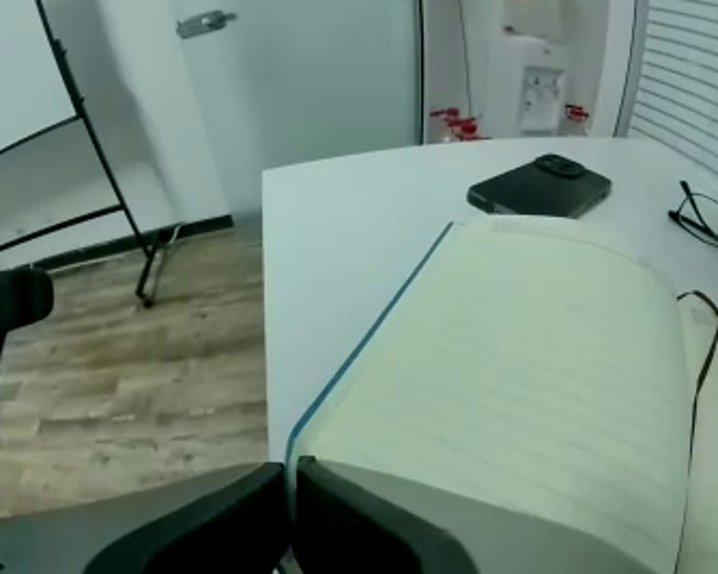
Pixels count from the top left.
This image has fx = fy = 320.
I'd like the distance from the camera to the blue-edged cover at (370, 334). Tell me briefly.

Around 15.9 cm.

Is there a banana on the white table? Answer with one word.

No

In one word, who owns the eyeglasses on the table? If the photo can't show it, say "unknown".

Unknown

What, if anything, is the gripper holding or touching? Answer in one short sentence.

The gripper's fingertips are at the edge of the open notebook and appear to be touching it.

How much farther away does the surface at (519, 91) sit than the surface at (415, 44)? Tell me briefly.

The surface at (519, 91) is farther by 21.1 cm.

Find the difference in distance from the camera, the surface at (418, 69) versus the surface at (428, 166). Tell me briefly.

I'd say 87.1 cm.

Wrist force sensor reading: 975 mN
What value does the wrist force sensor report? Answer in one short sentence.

The wrist force sensor reports 975 mN.

